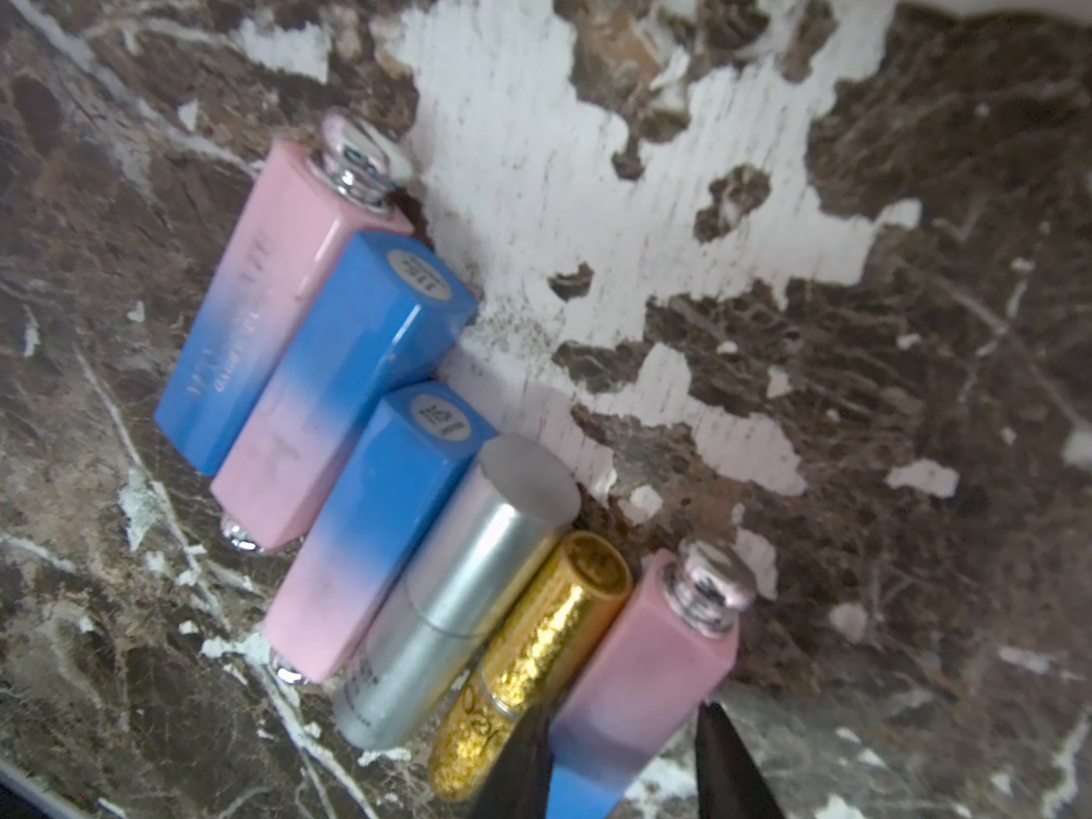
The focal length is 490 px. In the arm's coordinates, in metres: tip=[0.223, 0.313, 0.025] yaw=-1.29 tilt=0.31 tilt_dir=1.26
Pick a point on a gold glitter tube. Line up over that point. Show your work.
Gold glitter tube: pixel (554, 628)
Where the gripper would land: (622, 688)
Error right in the picture ≈ -0.014 m
Error up in the picture ≈ 0.009 m
Picture right, in the arm's axes = (cos(yaw), sin(yaw)) = (cos(-1.29), sin(-1.29)) = (0.277, -0.961)
Picture up, in the arm's axes = (-sin(yaw), cos(yaw)) = (0.961, 0.277)
Move = error right × picture right + error up × picture up = -0.014 × (0.277, -0.961) + 0.009 × (0.961, 0.277) = (0.005, 0.016) m
New position = tip + move = (0.223, 0.313) + (0.005, 0.016) = (0.228, 0.329) m
Distance to move = √(0.005² + 0.016²) = 0.017 m
Lined up before the move (within 0.02 m)? 0.017 < 0.02, so yes
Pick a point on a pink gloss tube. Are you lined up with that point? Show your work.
Pink gloss tube: pixel (664, 655)
Where the gripper would land: (622, 688)
Error right in the picture ≈ 0.008 m
Error up in the picture ≈ 0.010 m
Picture right, in the arm's axes = (cos(yaw), sin(yaw)) = (cos(-1.29), sin(-1.29)) = (0.277, -0.961)
Picture up, in the arm's axes = (-sin(yaw), cos(yaw)) = (0.961, 0.277)
Move = error right × picture right + error up × picture up = 0.008 × (0.277, -0.961) + 0.010 × (0.961, 0.277) = (0.012, -0.005) m
New position = tip + move = (0.223, 0.313) + (0.012, -0.005) = (0.235, 0.308) m
Distance to move = √(0.012² + (-0.005)²) = 0.013 m
Lined up (within 0.02 m)? 0.013 < 0.02, so yes
